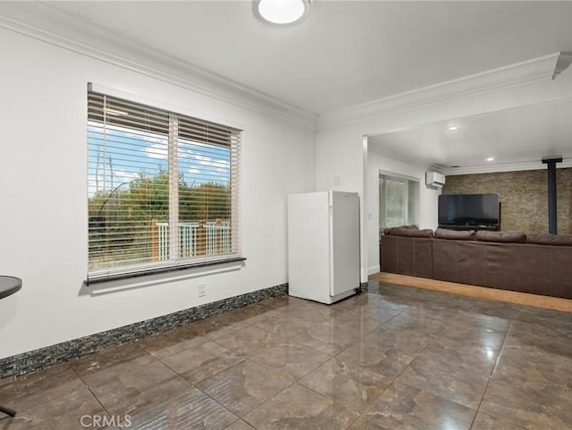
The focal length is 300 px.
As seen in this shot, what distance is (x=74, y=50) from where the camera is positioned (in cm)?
223

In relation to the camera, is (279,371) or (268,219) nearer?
(279,371)

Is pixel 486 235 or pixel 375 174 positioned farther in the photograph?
pixel 375 174

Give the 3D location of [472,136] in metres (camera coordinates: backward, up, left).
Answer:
(-5.07, 1.29, -3.08)

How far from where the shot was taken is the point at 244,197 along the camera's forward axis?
3.49 meters

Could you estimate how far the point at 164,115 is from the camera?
9.29 ft

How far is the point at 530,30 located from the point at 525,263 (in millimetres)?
3016

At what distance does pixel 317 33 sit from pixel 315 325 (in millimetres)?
2546

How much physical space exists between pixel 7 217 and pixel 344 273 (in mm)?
3234

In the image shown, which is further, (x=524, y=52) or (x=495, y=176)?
(x=495, y=176)

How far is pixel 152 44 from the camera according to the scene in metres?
2.49

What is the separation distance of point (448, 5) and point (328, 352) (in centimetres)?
262

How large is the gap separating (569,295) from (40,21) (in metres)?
6.03

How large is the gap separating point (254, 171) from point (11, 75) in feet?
7.36

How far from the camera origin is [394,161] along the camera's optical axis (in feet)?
20.3

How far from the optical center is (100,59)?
2373mm

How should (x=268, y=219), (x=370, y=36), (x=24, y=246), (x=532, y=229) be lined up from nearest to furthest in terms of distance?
(x=24, y=246) < (x=370, y=36) < (x=268, y=219) < (x=532, y=229)

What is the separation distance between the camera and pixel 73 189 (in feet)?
7.34

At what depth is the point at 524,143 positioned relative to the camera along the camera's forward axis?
5.65 m

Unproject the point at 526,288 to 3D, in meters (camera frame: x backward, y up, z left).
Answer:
(-4.15, -0.98, -3.22)

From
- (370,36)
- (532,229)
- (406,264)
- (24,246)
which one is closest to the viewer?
(24,246)

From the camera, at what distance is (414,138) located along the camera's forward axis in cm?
505

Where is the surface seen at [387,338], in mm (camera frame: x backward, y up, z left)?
(-2623, -1063, -870)
